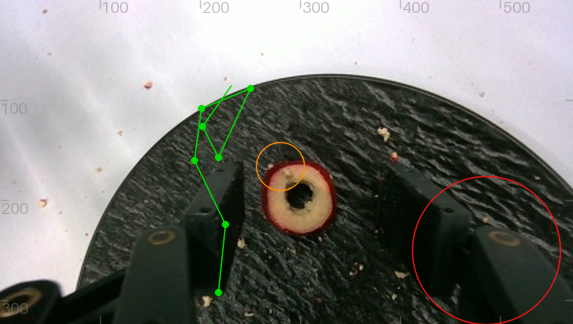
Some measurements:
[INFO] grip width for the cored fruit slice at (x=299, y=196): 2.8 centimeters
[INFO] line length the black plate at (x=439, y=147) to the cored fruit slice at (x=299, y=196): 5.7 centimeters
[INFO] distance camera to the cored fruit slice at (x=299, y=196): 11.4 centimeters
